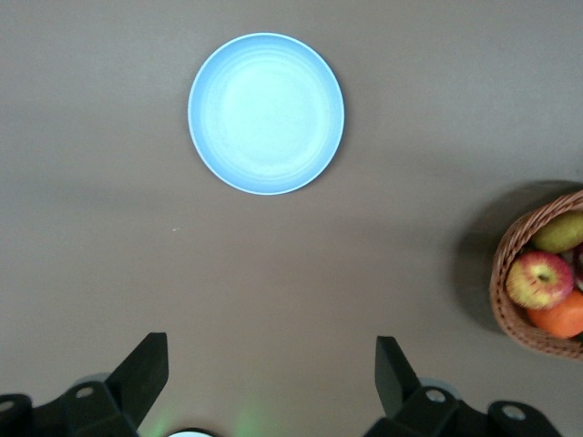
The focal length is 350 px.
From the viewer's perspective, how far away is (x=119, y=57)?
18.08 inches

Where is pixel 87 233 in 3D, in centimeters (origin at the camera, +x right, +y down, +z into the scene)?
(-31.6, 1.7, 53.8)

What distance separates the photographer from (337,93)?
43.9 cm

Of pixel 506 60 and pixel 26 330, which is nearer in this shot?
pixel 506 60

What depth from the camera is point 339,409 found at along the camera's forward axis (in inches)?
24.20

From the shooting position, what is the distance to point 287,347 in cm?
58.2

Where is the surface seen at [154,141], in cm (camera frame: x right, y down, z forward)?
(-19.5, -11.3, 49.0)

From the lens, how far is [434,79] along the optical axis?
1.473 ft

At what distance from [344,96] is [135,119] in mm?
286

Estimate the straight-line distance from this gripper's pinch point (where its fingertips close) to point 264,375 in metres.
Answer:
0.482

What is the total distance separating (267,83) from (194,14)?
0.405 feet

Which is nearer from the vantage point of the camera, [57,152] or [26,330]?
[57,152]

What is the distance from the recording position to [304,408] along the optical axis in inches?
24.33

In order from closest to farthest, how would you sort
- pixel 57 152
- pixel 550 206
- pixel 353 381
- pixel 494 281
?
pixel 550 206, pixel 494 281, pixel 57 152, pixel 353 381

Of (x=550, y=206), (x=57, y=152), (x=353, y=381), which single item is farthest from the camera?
(x=353, y=381)

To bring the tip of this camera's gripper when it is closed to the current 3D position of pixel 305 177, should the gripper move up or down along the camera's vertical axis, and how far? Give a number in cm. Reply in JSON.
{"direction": "up", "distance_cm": 12.2}

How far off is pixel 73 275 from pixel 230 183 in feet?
1.027

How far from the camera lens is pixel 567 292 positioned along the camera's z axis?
0.422 meters

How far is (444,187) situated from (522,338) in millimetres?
239

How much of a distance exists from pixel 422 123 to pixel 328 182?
0.146m

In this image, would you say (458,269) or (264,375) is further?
(264,375)

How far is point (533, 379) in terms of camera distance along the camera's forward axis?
0.577m

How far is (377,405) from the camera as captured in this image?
23.95 inches

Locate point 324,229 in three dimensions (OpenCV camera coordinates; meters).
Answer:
(0.044, 0.011, 0.517)

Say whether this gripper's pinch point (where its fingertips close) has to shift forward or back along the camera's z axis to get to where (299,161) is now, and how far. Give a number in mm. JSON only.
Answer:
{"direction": "forward", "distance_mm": 315}

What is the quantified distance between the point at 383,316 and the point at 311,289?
122mm

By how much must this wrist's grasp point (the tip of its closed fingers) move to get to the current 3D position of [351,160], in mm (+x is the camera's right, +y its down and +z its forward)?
(88, -147, 321)
